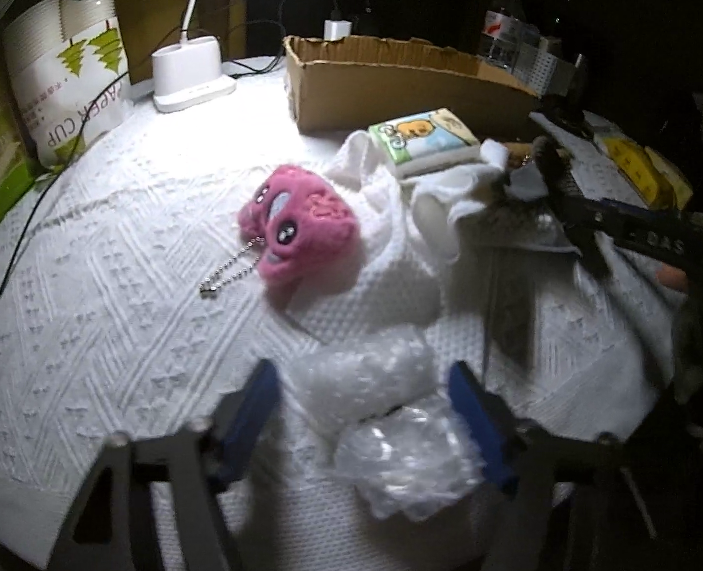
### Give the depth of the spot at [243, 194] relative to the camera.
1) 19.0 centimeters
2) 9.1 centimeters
1

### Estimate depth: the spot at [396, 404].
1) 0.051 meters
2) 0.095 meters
2

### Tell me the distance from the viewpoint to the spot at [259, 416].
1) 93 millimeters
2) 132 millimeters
1

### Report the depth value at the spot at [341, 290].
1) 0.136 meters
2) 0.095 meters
1

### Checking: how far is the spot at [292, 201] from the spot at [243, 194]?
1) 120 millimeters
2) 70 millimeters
2

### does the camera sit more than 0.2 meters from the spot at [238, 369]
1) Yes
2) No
2

